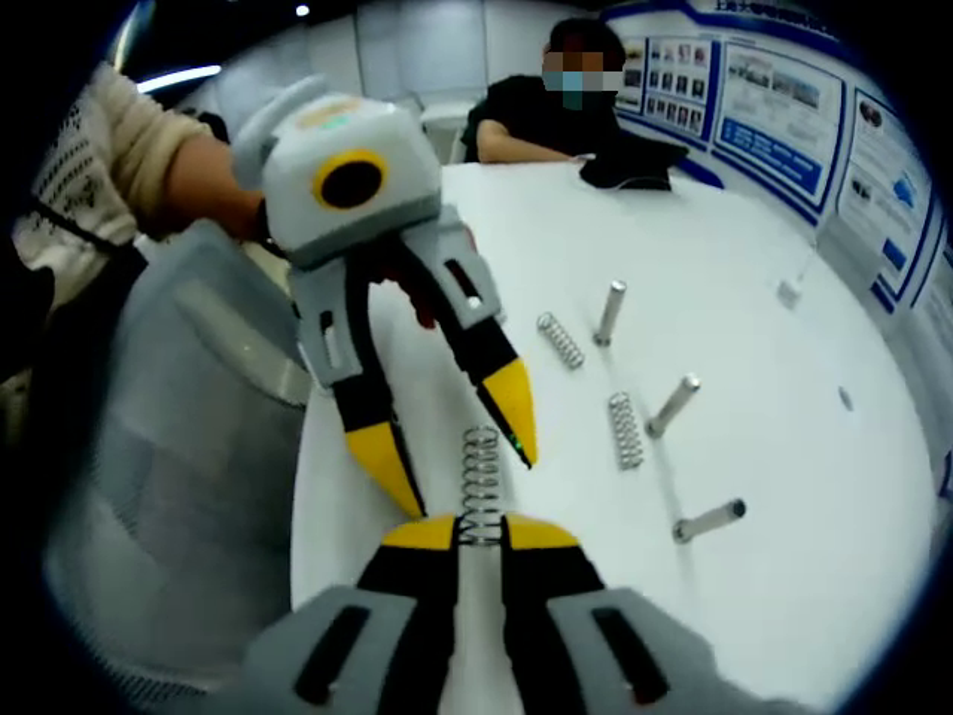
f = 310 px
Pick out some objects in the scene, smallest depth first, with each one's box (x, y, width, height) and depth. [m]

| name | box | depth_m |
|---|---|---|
| metal rod | [673, 499, 73, 45] | 0.141 |
| metal rod | [646, 374, 55, 64] | 0.148 |
| metal rod | [594, 280, 33, 67] | 0.211 |
| black cloth | [579, 133, 109, 58] | 0.452 |
| black cloth | [463, 76, 156, 85] | 0.554 |

